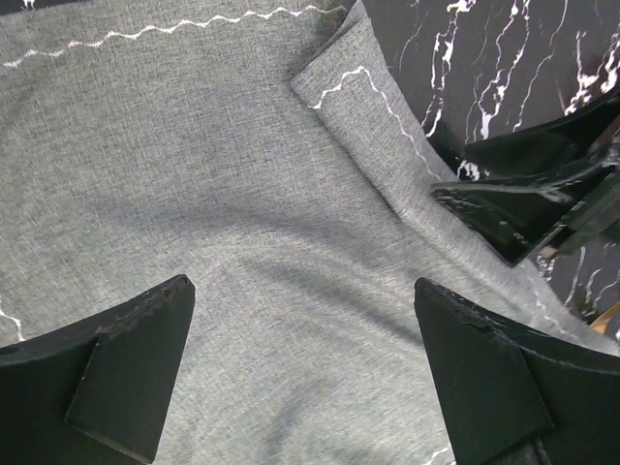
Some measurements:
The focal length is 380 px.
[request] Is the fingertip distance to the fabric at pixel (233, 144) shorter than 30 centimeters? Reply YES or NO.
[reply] YES
